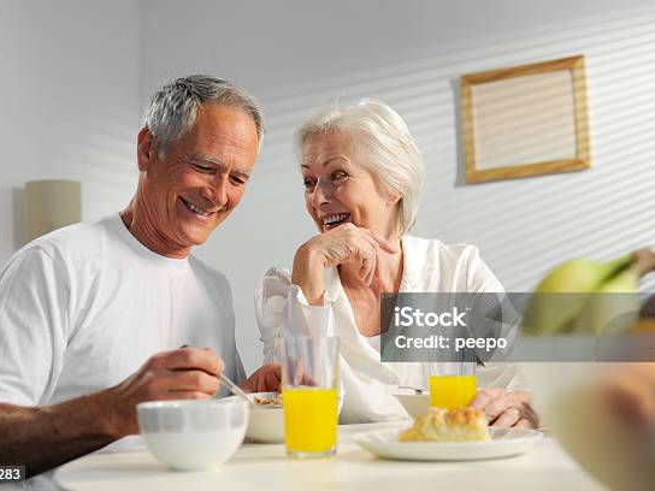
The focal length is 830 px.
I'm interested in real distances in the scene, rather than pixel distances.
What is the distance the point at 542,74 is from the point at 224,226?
161 centimetres

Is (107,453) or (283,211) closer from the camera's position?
(107,453)

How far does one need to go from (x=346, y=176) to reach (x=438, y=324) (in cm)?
53

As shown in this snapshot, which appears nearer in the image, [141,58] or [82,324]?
[82,324]

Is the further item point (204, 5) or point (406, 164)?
point (204, 5)

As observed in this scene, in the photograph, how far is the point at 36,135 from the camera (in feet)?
12.1

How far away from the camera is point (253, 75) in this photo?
156 inches

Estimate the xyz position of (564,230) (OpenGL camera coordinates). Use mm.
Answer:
(903, 57, -3169)

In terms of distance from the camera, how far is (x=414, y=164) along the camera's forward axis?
2.35 m

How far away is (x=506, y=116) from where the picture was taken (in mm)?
3313

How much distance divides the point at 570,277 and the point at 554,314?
3 cm

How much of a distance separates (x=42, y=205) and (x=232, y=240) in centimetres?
89

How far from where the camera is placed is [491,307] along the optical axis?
2056mm

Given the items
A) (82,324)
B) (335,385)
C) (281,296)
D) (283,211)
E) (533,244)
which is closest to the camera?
(335,385)

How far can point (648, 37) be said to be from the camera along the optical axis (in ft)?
10.1

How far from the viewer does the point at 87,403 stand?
1.29 metres

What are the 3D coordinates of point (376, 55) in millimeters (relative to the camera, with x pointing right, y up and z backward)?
(214, 834, -3639)

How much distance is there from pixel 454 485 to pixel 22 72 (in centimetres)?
334

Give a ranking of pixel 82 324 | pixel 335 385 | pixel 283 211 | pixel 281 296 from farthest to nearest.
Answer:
pixel 283 211 > pixel 281 296 > pixel 82 324 > pixel 335 385

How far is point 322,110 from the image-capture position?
7.68 ft

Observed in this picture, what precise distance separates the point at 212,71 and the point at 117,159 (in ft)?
2.11

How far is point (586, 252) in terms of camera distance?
3125 mm

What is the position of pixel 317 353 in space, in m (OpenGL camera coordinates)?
(-0.01, -0.13, -1.01)
